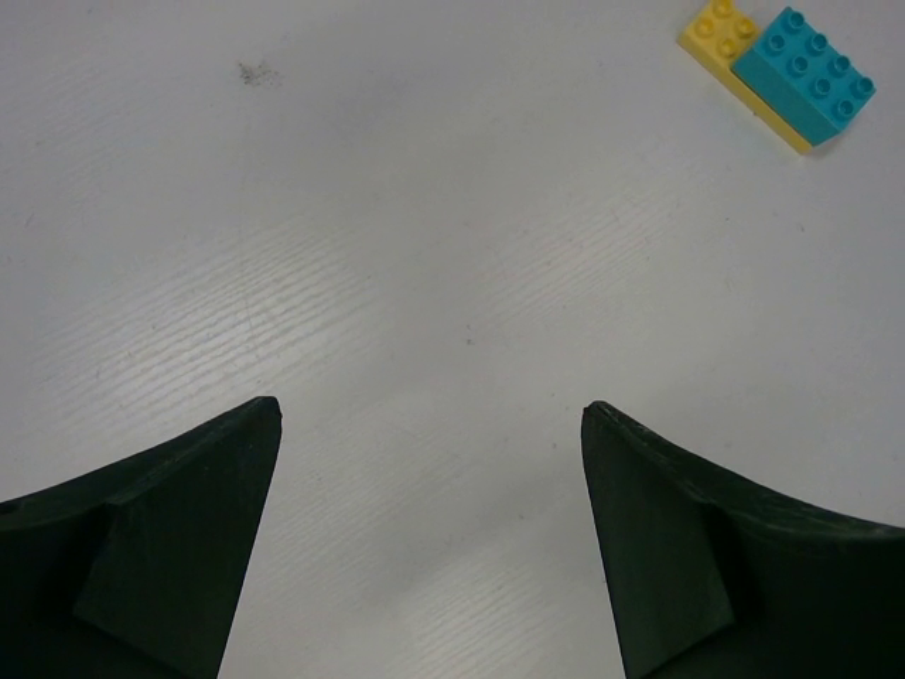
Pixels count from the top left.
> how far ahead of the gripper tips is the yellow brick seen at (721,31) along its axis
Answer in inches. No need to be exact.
9
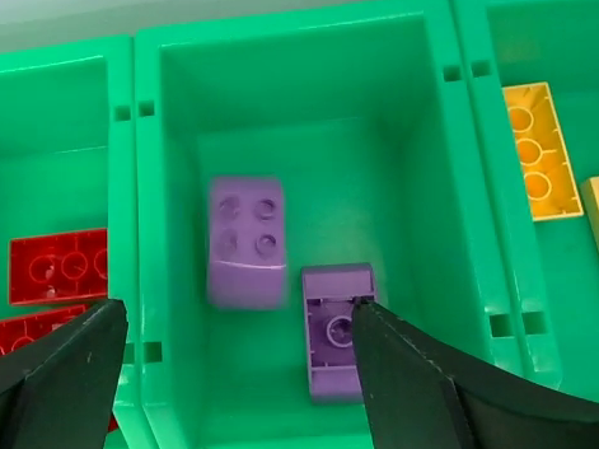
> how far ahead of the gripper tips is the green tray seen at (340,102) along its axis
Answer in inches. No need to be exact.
5
